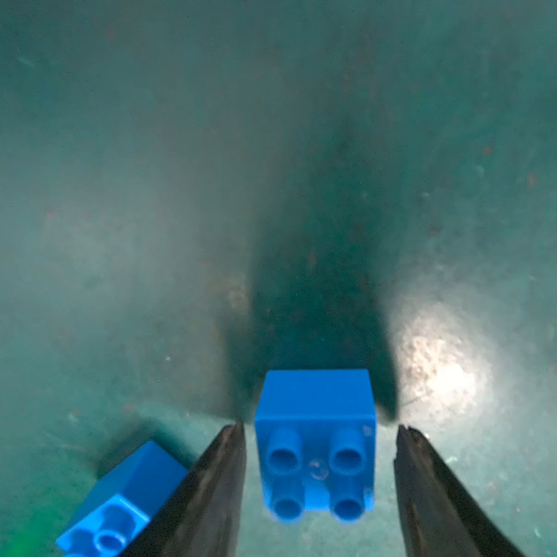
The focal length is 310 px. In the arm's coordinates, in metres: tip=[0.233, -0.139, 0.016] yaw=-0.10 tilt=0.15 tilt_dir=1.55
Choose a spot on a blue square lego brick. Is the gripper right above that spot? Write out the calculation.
Blue square lego brick: pixel (315, 414)
Where the gripper would land: (321, 446)
Offset right in the image ≈ -0.001 m
Offset up in the image ≈ 0.021 m
Image right, in the arm's axes = (cos(yaw), sin(yaw)) = (cos(-0.10), sin(-0.10)) = (0.995, -0.100)
Image up, in the arm's axes = (-sin(yaw), cos(yaw)) = (0.100, 0.995)
Move = offset right * image right + offset up * image up = -0.001 * (0.995, -0.100) + 0.021 * (0.100, 0.995) = (0.001, 0.021) m
Goal = tip + move = (0.233, -0.139) + (0.001, 0.021) = (0.234, -0.118) m
Distance to move = sqrt(0.001^2 + 0.021^2) = 0.021 m
Lined up (within 0.02 m)? 0.021 >= 0.02, so no
